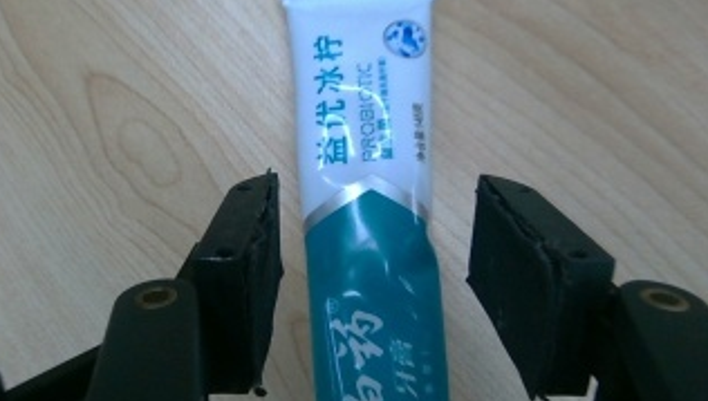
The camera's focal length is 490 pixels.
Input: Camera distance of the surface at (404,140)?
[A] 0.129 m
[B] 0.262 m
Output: [A]
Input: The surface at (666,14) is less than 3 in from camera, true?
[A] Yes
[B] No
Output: [B]
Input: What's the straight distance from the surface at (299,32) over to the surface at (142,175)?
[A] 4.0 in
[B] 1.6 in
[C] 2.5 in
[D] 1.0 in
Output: [C]
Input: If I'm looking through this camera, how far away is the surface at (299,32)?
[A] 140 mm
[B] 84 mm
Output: [A]
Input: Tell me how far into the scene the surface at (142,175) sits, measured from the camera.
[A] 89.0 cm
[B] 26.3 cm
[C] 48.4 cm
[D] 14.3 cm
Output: [D]
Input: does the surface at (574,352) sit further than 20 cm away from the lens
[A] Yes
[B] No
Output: [B]
